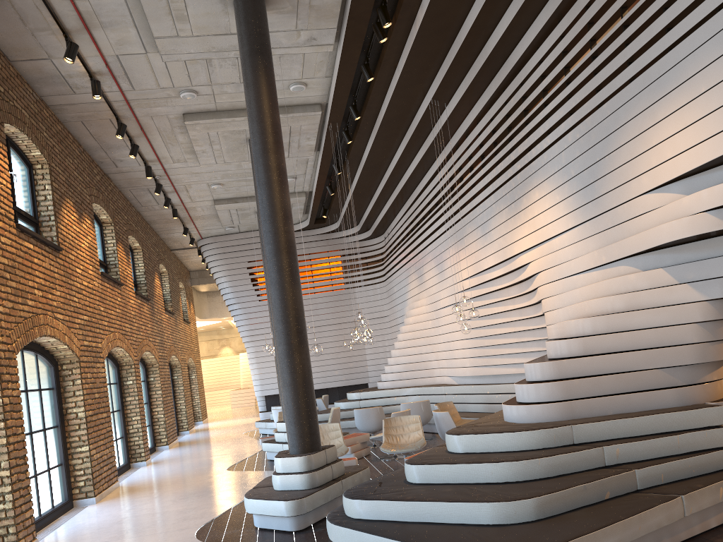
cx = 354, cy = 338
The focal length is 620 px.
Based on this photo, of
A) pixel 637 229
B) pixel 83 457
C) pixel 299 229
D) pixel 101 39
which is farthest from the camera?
pixel 299 229

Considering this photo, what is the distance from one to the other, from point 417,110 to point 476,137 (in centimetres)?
117

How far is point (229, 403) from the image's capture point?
37244mm

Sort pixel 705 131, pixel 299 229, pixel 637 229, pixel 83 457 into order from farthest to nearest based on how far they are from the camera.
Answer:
pixel 299 229 → pixel 83 457 → pixel 637 229 → pixel 705 131

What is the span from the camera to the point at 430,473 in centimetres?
522

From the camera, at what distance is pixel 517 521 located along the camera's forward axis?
14.4ft

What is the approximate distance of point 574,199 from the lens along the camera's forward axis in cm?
711

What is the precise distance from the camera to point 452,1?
743 cm

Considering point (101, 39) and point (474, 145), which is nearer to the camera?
point (101, 39)

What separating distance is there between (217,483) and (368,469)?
11.1 ft

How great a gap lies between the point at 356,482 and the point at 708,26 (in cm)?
552

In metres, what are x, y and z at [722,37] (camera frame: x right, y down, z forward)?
(2.76, -2.26, 4.66)

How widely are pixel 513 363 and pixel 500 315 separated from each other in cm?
88

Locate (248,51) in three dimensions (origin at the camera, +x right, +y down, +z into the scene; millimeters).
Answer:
(-1205, -3286, 7120)

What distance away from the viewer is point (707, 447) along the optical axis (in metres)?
5.18

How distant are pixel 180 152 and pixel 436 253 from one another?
551 centimetres

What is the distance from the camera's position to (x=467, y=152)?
34.9 feet

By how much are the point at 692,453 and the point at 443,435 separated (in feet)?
14.3

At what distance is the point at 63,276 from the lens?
9.37 meters

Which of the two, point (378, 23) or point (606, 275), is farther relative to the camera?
point (378, 23)

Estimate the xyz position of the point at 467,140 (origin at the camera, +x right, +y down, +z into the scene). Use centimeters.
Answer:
(192, -338, 1060)

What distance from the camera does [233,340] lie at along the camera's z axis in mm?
40187

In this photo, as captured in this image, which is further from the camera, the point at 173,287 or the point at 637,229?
the point at 173,287
